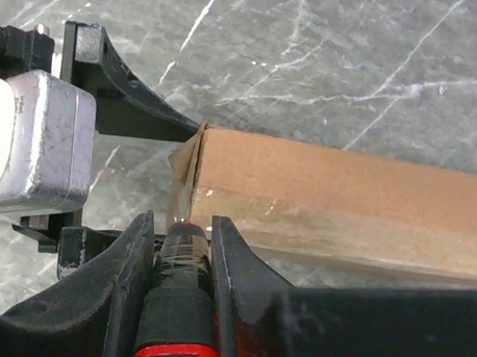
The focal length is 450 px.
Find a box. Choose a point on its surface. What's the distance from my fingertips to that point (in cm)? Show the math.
Where the fingertips would meet: at (186, 225), depth ≈ 14.9 cm
Box: at (329, 206), depth ≈ 25.4 cm
Forward = object depth - fingertip depth = 25.4 - 14.9 = 10.5 cm
Right of the fingertips ≈ 7.6 cm
Down from the fingertips ≈ 0.3 cm
Straight-line distance = sqrt(forward^2 + right^2 + down^2) = sqrt(10.5^2 + 7.6^2 + 0.3^2) = 13.0 cm
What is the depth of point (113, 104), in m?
0.244
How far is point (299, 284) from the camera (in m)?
0.415
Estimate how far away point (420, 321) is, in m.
0.033
